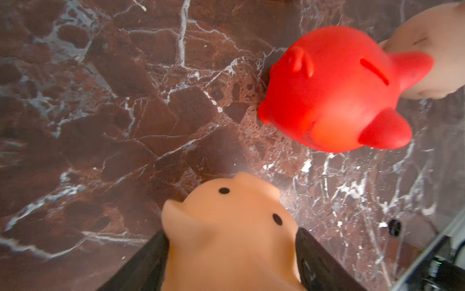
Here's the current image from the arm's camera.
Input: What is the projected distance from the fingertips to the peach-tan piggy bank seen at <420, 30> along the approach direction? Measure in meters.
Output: Approx. 0.196 m.
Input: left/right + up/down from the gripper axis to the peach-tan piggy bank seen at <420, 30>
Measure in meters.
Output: Go 0.253 m right and 0.117 m up.
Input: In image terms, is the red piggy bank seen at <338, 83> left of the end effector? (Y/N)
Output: N
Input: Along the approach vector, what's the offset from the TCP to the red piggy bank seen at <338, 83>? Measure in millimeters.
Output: 62 mm.
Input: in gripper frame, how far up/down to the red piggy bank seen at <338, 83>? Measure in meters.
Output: Shift 0.072 m up.
